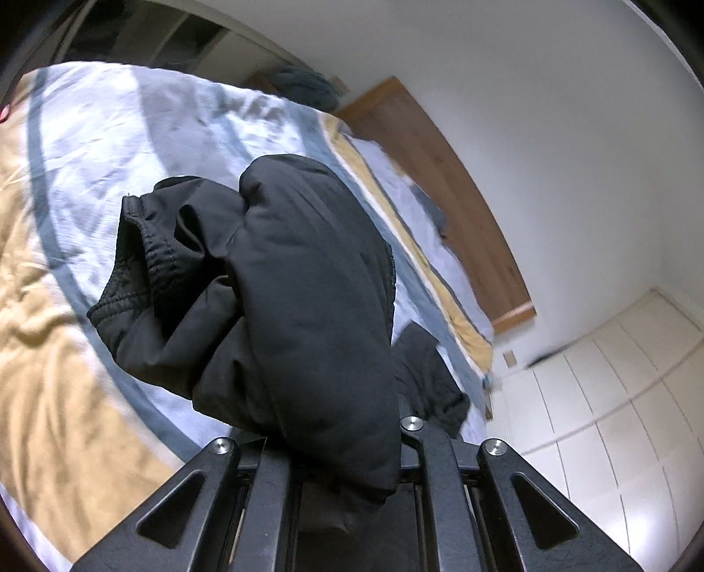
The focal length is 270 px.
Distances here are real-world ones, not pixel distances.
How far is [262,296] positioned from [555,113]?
2.039 meters

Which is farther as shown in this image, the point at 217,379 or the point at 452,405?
the point at 452,405

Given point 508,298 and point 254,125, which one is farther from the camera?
point 508,298

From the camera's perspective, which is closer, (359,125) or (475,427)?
(475,427)

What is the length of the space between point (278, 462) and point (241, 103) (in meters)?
0.724

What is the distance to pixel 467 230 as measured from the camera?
155.9cm

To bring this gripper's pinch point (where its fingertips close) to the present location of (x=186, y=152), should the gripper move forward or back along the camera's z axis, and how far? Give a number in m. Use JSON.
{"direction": "forward", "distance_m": 0.187}

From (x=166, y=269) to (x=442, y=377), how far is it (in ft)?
2.387

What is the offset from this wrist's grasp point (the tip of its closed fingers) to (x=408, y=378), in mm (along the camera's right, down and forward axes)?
(96, 114, 366)

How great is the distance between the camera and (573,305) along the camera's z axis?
158.2 cm

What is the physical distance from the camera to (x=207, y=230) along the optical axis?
79 mm

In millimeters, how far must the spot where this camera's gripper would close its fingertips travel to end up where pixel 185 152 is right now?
422

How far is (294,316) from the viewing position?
0.221ft

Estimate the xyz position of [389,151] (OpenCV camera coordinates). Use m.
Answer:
(0.189, -0.904, 1.464)

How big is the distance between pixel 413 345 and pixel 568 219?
1.661 m

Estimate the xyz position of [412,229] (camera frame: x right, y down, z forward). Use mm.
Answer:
(283, -363, 1345)

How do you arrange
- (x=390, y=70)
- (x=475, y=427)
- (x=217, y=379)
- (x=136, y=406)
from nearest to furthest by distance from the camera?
1. (x=217, y=379)
2. (x=136, y=406)
3. (x=475, y=427)
4. (x=390, y=70)

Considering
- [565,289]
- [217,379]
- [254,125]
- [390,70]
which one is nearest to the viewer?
[217,379]

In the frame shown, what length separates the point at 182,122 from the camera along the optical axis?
319mm

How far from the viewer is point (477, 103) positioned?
121.4cm

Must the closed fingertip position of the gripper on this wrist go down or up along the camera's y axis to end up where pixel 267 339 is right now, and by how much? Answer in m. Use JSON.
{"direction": "up", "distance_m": 0.025}

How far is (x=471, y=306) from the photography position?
1487 mm

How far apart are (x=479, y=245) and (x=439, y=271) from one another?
0.446 metres

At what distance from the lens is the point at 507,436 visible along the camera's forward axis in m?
1.525

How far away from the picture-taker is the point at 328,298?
0.074 metres

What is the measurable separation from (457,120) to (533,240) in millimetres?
915

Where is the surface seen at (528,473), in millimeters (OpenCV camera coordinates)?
(45, 46, 50)
